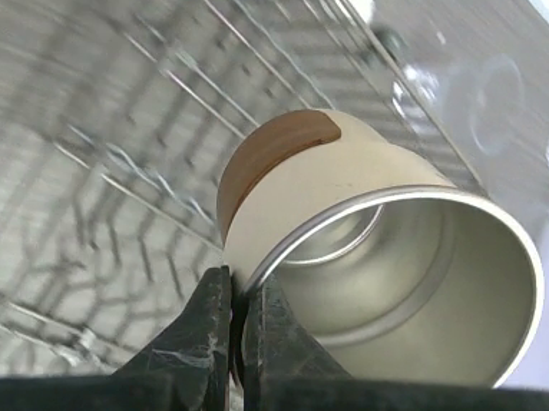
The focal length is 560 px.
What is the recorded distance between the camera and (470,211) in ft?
0.48

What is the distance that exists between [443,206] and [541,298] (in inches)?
1.53

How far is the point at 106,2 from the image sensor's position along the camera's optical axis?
349mm

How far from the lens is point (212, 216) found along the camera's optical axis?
44.3 cm

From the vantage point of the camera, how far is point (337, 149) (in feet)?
0.48

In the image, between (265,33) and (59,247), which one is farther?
(265,33)

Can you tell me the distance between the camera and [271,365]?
0.08 m

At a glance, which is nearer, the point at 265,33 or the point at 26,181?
the point at 26,181

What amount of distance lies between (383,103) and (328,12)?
11.4 cm

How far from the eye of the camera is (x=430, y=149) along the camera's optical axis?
0.61 meters

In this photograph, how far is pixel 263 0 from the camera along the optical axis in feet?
1.40

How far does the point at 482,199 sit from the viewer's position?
0.12m

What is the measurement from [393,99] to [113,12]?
0.970ft

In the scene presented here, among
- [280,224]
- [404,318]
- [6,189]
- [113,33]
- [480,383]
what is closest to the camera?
[280,224]

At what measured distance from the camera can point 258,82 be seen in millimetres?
442

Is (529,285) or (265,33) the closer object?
(529,285)

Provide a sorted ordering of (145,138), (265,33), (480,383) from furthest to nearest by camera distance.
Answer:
1. (265,33)
2. (145,138)
3. (480,383)

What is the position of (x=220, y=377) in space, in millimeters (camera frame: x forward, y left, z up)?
(79, 8, -25)

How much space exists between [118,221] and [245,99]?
137mm

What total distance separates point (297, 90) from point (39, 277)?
25.0 cm

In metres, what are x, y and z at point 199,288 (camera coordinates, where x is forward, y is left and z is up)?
(0.123, 0.017, -0.018)

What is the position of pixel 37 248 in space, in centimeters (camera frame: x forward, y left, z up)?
(35.5, 15.3, -2.8)

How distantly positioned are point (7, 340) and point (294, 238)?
1.003 feet
